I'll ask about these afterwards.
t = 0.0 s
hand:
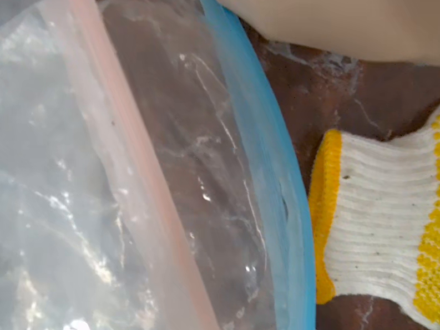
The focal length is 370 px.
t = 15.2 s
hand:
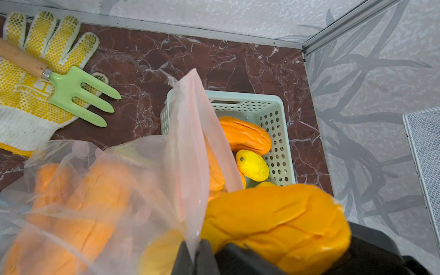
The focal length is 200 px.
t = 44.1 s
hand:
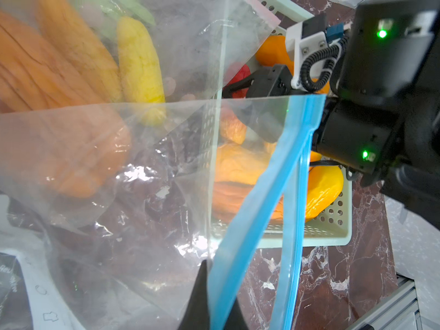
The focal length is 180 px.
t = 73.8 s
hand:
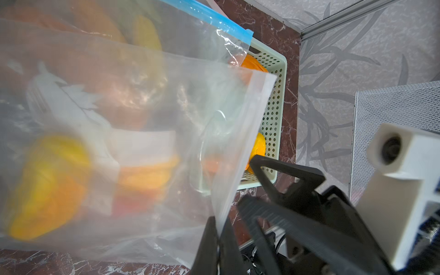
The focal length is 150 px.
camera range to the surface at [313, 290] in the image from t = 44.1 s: 0.375 m
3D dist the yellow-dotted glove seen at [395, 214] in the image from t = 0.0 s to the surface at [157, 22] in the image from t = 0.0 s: 0.130 m
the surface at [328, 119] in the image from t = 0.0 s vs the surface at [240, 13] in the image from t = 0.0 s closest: The surface at [240, 13] in the image from t = 0.0 s
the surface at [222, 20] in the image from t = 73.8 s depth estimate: 0.173 m
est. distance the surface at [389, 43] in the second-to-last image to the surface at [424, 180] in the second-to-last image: 0.086 m
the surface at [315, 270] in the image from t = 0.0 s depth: 0.170 m
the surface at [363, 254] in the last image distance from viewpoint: 0.088 m
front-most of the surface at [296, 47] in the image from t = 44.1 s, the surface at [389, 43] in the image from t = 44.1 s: The surface at [389, 43] in the image from t = 44.1 s
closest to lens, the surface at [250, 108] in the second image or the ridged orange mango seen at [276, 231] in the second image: The ridged orange mango seen at [276, 231] in the second image
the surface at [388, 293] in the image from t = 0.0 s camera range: 0.180 m
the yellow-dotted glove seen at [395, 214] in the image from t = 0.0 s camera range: 0.172 m
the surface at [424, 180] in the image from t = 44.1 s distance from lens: 0.126 m
